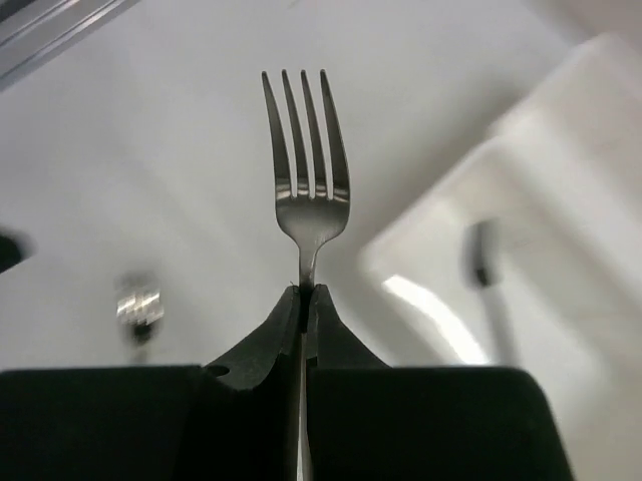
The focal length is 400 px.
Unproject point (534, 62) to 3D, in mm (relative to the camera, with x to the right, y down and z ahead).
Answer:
(238, -204, 442)

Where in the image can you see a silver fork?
(302, 170)

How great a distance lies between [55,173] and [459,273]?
14.93 inches

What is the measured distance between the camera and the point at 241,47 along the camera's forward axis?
400 mm

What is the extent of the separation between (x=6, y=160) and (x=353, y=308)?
0.34m

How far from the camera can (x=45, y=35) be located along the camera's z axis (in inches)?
15.07

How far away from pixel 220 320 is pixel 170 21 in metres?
0.30

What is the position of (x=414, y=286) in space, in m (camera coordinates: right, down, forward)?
(0.085, 0.039, 0.365)

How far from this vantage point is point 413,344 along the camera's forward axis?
357mm

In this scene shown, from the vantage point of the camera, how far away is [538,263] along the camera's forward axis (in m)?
0.39

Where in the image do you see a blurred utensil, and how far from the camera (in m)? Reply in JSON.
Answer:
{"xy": [484, 256], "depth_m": 0.378}

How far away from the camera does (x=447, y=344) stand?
14.15 inches

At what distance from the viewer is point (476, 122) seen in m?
0.42

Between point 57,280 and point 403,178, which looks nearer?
point 57,280

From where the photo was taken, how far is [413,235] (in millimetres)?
372

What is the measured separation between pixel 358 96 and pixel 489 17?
192 mm

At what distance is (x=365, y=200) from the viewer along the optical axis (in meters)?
0.38

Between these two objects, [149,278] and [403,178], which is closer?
[149,278]
